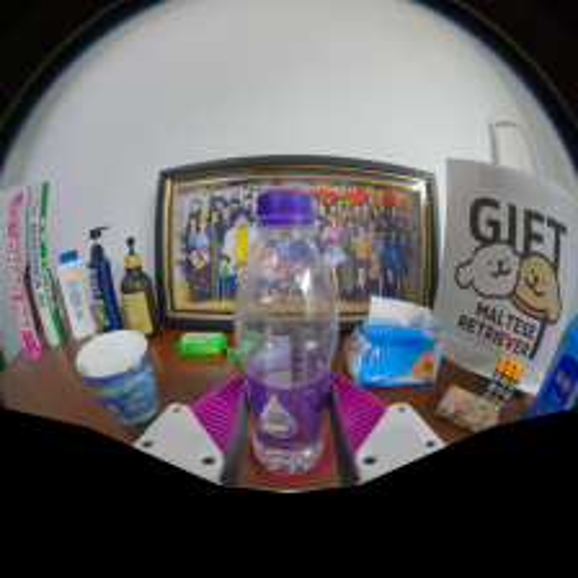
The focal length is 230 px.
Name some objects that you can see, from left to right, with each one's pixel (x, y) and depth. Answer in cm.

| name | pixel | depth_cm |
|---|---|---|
| dark blue pump bottle | [99, 267] | 32.8 |
| blue paper cup | [117, 367] | 19.1 |
| brown pump bottle | [138, 292] | 35.4 |
| green packet | [189, 341] | 36.0 |
| framed group photo | [375, 233] | 41.8 |
| blue tissue pack | [393, 357] | 27.8 |

